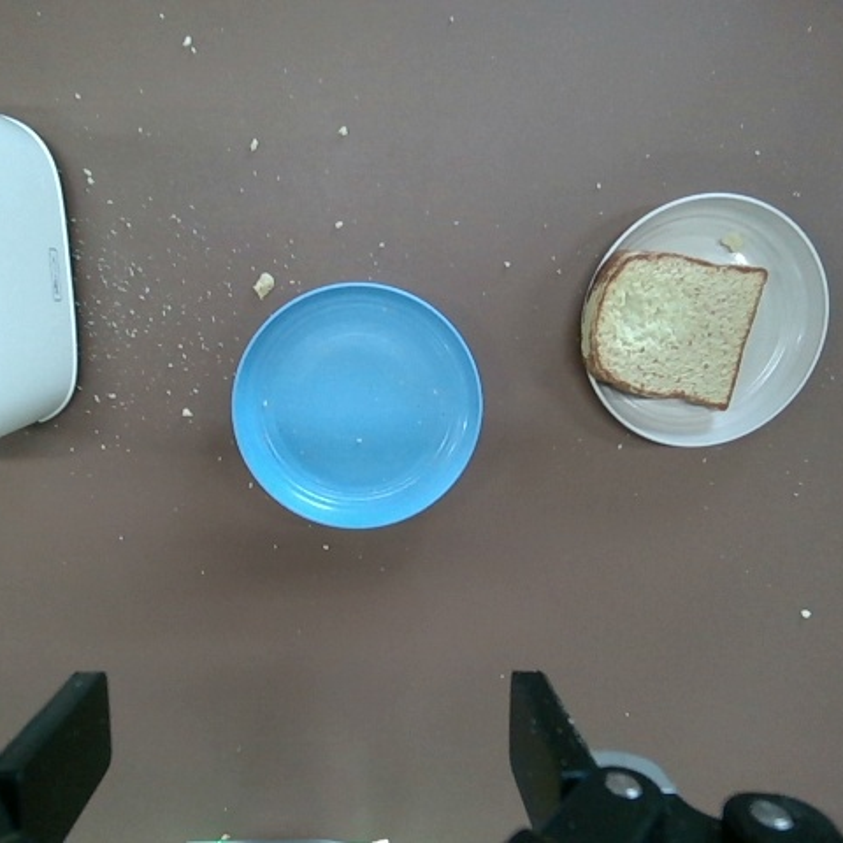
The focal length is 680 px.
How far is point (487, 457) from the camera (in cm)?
57.3
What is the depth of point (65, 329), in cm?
51.0
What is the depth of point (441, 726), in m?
0.628
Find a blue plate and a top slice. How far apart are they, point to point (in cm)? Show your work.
Blue plate: at (355, 390), depth ≈ 55.4 cm
Top slice: at (668, 317), depth ≈ 51.6 cm
Gap in the image plane ≈ 24.4 cm
Depth gap = 55.4 - 51.6 = 3.8 cm
Total distance = sqrt(gap in the image plane^2 + depth gap^2) = sqrt(24.4^2 + 3.8^2) = 24.7 cm
